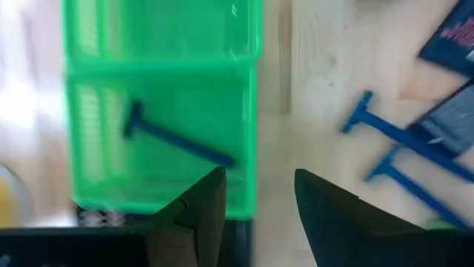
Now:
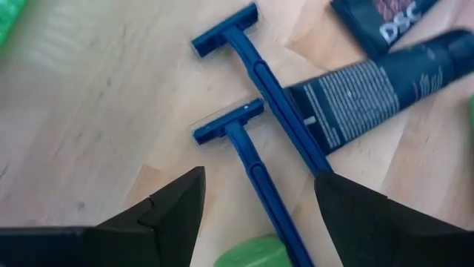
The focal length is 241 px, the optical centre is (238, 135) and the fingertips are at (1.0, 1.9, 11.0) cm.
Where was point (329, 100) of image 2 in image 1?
[447, 124]
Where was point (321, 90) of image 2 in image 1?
[437, 119]
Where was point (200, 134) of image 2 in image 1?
[366, 178]
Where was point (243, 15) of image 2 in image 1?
[364, 100]
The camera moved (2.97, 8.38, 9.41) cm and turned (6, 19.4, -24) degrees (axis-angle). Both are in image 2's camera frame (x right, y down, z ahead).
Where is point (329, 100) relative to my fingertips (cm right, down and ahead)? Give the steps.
Same point in image 1: (447, 124)
Lens distortion: small
Corrected for the turn = (447, 124) rotated by (-6, -19.4, 24) degrees = (322, 205)
Disparity in y = 205 − 100 = 105 px
Pixels from centre = 205 − 135 = 70 px
Depth = (focal length × move down − pixels from centre × move ahead) / disparity = (241 × 8.38 − 70 × 9.41) / 105 = (2019.58 − 658.7) / 105 = 1360.88 / 105 = 13.0 cm
Right of the camera = (x − centre x) × depth / focal length = (329 − 238) × 13.0 / 241 = 4.9 cm
Down from the camera = (y − centre y) × depth / focal length = (100 − 135) × 13.0 / 241 = -1.9 cm
From the fingertips = (right, down, depth) − fingertips = (4.9, -1.9, 13.0) − (1.0, 1.9, 11.0) = (3.9, -3.8, 2.0) cm
If I closed now, would that point be between the fingertips? no
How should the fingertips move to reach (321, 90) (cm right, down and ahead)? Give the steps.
Same point in image 1: (437, 119)
Lens distortion: small
Corrected for the turn = (437, 119) rotated by (-6, -19.4, 24) degrees = (317, 198)
Disparity in y = 198 − 90 = 108 px
Pixels from centre = 198 − 135 = 63 px
Depth = (focal length × move down − pixels from centre × move ahead) / disparity = (241 × 8.38 − 63 × 9.41) / 108 = (2019.58 − 592.83) / 108 = 1426.75 / 108 = 13.2 cm
Right of the camera = (x − centre x) × depth / focal length = (321 − 238) × 13.2 / 241 = 4.5 cm
Down from the camera = (y − centre y) × depth / focal length = (90 − 135) × 13.2 / 241 = -2.5 cm
From the fingertips = (right, down, depth) − fingertips = (4.5, -2.5, 13.2) − (1.0, 1.9, 11.0) = (3.5, -4.4, 2.2) cm
If I closed now, would that point be between the fingertips? no
